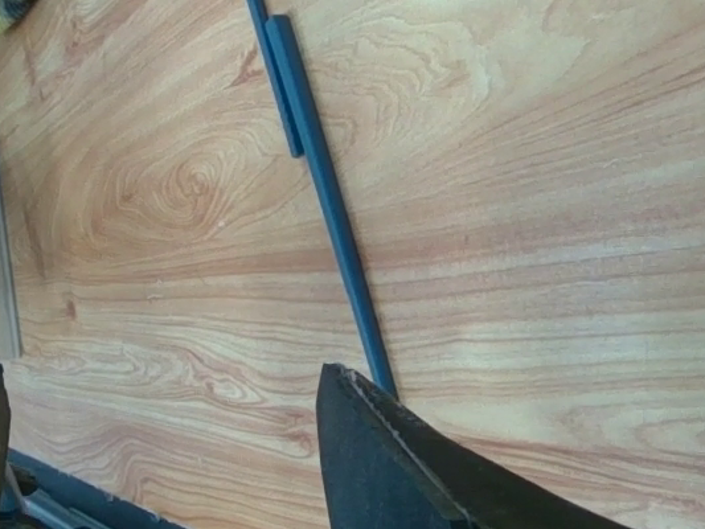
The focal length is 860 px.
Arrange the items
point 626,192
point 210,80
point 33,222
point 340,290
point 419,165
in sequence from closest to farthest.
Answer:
point 626,192
point 419,165
point 340,290
point 210,80
point 33,222

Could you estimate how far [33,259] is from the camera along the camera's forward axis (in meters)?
0.584

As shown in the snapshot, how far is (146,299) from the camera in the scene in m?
0.433

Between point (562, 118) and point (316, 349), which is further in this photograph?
point (316, 349)

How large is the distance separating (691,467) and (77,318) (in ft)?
1.313

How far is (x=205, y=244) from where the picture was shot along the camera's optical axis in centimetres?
37.5

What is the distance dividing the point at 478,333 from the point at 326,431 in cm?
12.0

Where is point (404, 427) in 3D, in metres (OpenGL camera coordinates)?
(0.006, -0.020, -0.110)

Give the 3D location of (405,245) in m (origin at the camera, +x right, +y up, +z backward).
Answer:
(0.015, 0.006, -0.272)

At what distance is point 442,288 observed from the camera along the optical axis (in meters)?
0.261

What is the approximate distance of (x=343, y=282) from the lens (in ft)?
0.952

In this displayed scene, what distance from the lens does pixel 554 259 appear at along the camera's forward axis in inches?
8.99

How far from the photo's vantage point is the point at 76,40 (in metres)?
0.476

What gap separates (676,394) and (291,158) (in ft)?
0.517

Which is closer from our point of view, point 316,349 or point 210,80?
point 316,349

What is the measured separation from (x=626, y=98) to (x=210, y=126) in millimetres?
194

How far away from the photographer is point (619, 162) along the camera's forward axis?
0.695ft

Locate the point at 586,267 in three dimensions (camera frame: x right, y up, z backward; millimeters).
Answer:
(54, -1, -222)

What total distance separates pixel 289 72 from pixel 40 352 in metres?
0.382

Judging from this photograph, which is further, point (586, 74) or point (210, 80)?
point (210, 80)

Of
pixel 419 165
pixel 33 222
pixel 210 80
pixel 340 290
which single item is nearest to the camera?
pixel 419 165

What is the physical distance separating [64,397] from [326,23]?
1.214 feet

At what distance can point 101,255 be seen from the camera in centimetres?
47.6
